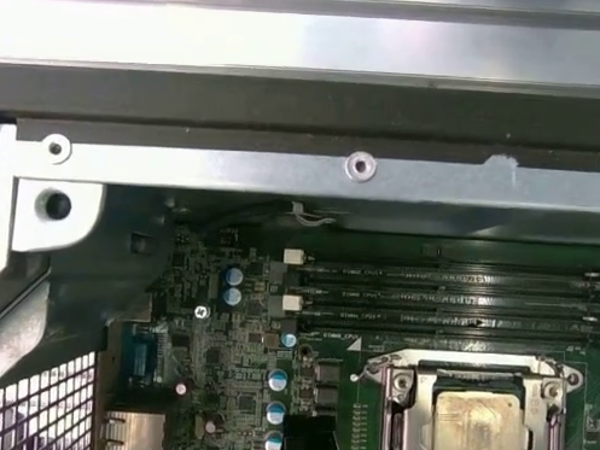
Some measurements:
How far away from the viewer does the spot at (233, 444) sit?
(A) 8.5 inches
(B) 13.9 inches
Answer: A
Between the spot at (146, 278) and the spot at (547, 262), what's closest to the camera?
(A) the spot at (146, 278)
(B) the spot at (547, 262)
Answer: A
I need to know which of the spot at (123, 9) and the spot at (341, 282) is farther from the camera.
(A) the spot at (341, 282)
(B) the spot at (123, 9)
Answer: B
How far does the camera sit from the spot at (211, 392)?
(A) 8.6 inches
(B) 13.2 inches
Answer: A
